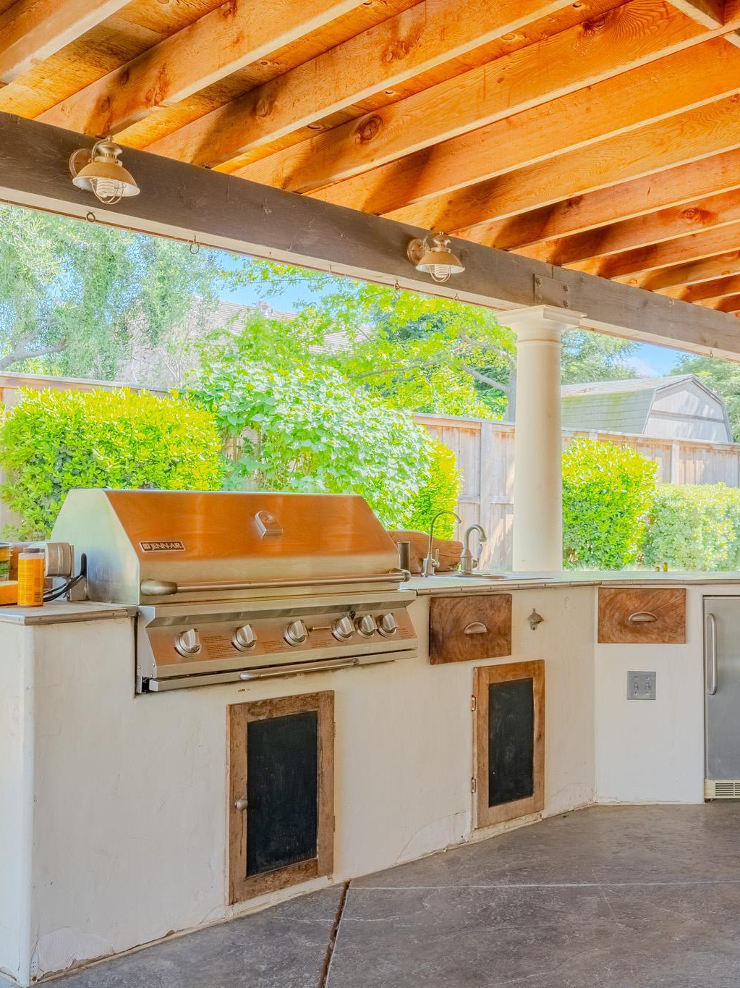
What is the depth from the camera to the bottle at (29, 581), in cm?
303.4
